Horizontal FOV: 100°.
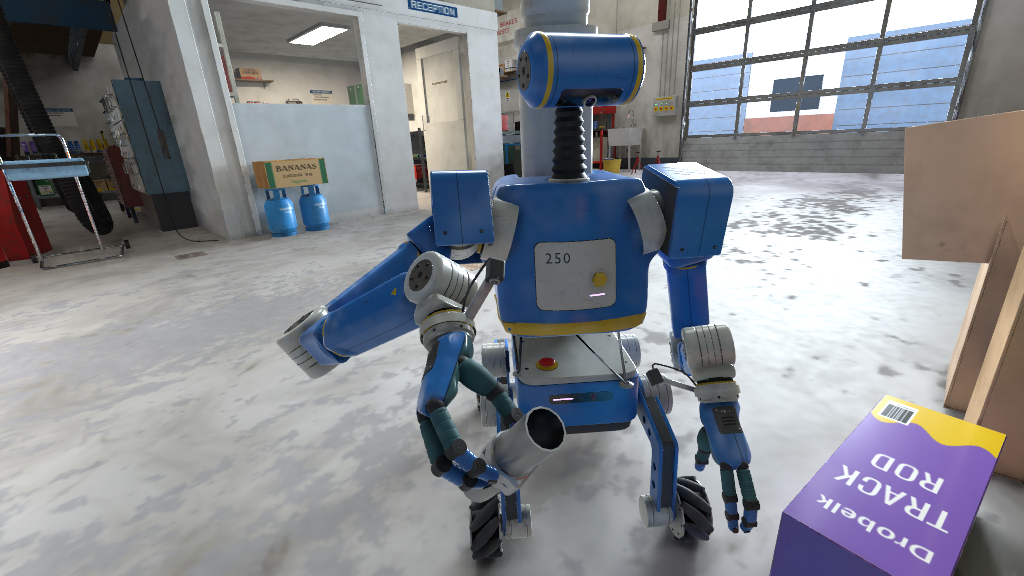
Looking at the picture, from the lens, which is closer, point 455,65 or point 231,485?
point 231,485

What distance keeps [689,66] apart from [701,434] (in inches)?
365.62

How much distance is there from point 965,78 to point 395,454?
27.855 feet

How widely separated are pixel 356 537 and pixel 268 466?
387mm

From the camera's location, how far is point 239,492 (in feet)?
3.51

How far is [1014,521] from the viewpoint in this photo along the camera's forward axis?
2.935ft

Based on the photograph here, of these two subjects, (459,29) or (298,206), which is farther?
(459,29)

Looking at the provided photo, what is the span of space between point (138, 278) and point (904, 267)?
15.695ft

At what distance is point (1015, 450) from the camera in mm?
978

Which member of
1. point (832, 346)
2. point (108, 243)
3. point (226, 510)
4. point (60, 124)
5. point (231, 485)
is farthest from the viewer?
point (60, 124)

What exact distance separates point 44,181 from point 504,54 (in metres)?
9.67

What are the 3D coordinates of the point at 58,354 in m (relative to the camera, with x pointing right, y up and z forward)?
(-1.953, -0.286, 1.878)

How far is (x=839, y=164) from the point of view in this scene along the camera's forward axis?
7.04 m

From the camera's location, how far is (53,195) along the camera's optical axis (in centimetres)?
755.5

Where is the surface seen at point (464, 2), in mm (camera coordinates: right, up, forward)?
(-587, 3526, 5385)

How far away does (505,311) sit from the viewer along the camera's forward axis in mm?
874

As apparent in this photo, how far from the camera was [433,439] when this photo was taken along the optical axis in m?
0.41

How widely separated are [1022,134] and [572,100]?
1.12 metres

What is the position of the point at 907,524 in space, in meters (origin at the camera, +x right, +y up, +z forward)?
(0.609, -0.364, 0.672)

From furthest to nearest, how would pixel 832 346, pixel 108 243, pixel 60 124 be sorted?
1. pixel 60 124
2. pixel 108 243
3. pixel 832 346

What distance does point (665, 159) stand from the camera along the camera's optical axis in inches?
354.68

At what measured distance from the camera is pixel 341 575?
85.1cm
